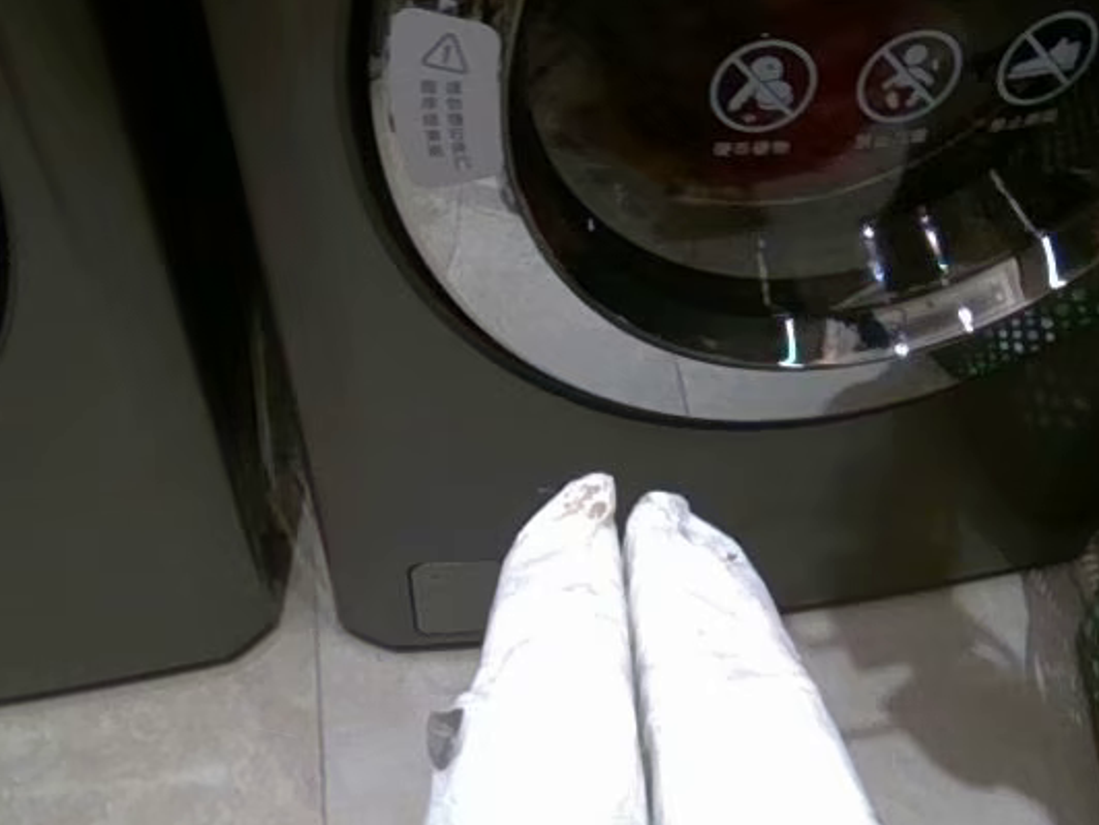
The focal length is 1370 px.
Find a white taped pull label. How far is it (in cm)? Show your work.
Pixel: (445, 50)
Edges: (389, 98), (498, 98)
Span in pixels = 498 − 389 = 109 px
Real span ≈ 5.2 cm
Distance from the camera = focal length × real span ÷ span in pixels = 1370 × 5.2 ÷ 109 = 65.4 cm
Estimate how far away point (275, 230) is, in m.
0.742
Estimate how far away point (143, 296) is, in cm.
78.7
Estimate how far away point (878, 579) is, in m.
1.122
